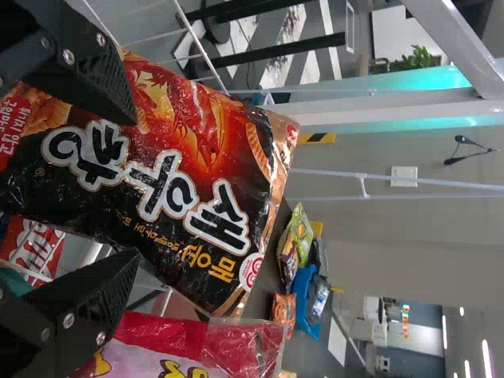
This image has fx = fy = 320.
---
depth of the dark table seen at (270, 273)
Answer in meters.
1.10
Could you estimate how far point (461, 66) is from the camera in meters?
0.19
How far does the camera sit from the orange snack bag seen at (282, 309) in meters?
1.10
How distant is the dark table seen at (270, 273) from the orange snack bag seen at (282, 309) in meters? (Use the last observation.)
0.14
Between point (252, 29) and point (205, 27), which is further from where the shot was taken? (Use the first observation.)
point (252, 29)
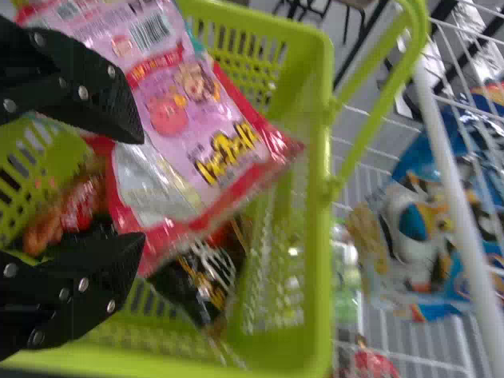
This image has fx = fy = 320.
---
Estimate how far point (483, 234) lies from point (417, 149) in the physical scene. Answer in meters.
0.15
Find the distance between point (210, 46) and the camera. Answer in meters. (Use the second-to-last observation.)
2.12
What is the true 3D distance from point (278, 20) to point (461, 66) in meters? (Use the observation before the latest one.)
3.49
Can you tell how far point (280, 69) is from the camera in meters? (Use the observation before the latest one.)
3.32
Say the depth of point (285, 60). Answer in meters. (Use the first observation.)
3.45
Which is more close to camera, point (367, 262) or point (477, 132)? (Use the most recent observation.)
point (477, 132)
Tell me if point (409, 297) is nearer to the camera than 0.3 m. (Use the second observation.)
No.
